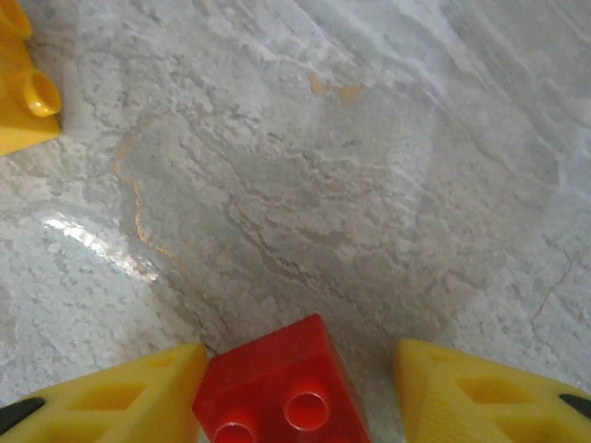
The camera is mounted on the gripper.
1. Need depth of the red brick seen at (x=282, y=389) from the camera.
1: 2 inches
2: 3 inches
2
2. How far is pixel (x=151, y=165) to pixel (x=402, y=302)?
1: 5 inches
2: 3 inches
2
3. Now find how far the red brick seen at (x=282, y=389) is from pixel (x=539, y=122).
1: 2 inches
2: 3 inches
2
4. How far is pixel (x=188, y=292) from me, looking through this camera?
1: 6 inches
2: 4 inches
2
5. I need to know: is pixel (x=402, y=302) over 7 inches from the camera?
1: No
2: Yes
1
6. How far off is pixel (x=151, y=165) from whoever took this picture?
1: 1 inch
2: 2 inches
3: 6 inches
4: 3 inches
4
